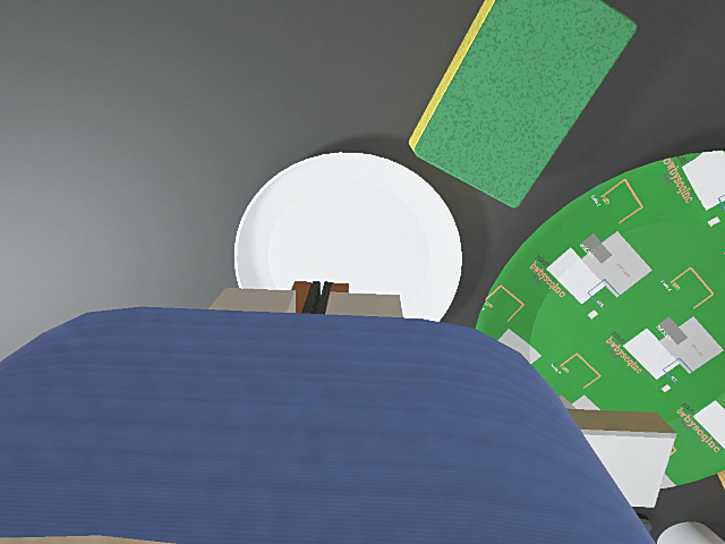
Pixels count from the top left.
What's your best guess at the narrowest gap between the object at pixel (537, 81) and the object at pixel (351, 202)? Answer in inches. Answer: 0.4
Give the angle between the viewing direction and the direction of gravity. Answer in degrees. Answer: 24
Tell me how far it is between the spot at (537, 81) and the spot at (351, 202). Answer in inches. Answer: 4.4
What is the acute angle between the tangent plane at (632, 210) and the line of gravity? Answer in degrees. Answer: 67
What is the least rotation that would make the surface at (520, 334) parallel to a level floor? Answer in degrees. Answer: 23
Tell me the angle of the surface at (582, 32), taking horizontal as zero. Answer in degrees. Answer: 0
